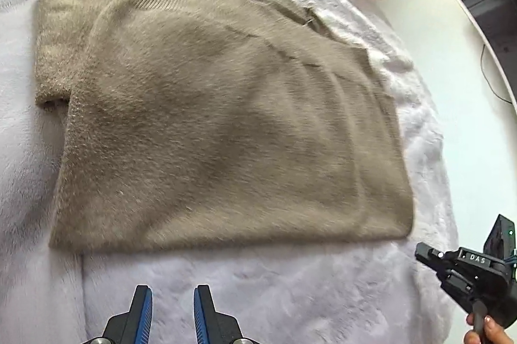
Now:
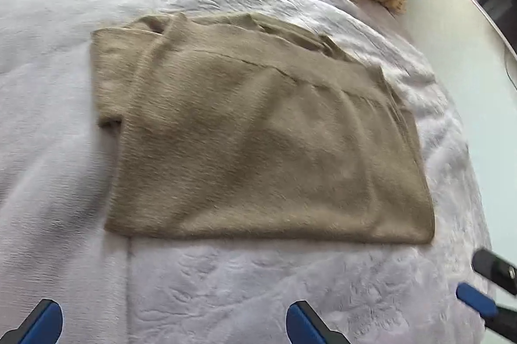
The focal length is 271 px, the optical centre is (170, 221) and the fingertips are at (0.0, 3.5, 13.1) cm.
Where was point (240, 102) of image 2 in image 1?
[221, 76]
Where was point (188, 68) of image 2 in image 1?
[157, 31]
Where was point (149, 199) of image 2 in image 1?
[105, 204]
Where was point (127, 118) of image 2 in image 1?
[75, 95]
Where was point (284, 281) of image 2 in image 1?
[267, 293]
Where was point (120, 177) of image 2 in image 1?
[66, 178]
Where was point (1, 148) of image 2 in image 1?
out of view
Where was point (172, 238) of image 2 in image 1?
[136, 252]
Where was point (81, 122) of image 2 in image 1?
[17, 103]
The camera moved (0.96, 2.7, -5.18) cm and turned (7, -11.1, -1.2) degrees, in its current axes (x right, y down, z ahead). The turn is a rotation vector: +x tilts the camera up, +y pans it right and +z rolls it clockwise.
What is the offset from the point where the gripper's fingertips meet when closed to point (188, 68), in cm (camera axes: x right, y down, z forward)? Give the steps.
In image 1: (157, 31)
Lens distortion: too large to triangulate
Depth by eye ≈ 23.7 cm
Right of the camera ≈ 1.8 cm
Down from the camera ≈ -15.0 cm
From the fingertips = (right, down, depth) − fingertips = (1.8, -15.0, 23.7) − (0.0, 3.5, 13.1) = (1.8, -18.5, 10.6) cm
Would the fingertips close on that exact spot? no
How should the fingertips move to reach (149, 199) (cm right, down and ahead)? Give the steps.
In image 1: (105, 204)
Lens distortion: small
Without the rotation = (105, 204) rotated by (-7, 11.1, 1.2) degrees = (159, 236)
Shift in y = 236 − 199 = 37 px
Pixels from centre = 236 − 221 = 15 px
Depth = (focal length × move down − pixels from centre × move ahead) / shift = (271 × 2.7 − 15 × (-5.18)) / 37 = (731.7 − (-77.7)) / 37 = 809.4 / 37 = 21.9 cm
Right of the camera = (x − centre x) × depth / focal length = (149 − 170) × 21.9 / 271 = -1.7 cm
Down from the camera = (y − centre y) × depth / focal length = (199 − 221) × 21.9 / 271 = -1.8 cm
From the fingertips = (right, down, depth) − fingertips = (-1.7, -1.8, 21.9) − (0.0, 3.5, 13.1) = (-1.7, -5.3, 8.8) cm
Would the fingertips close on that exact spot? no
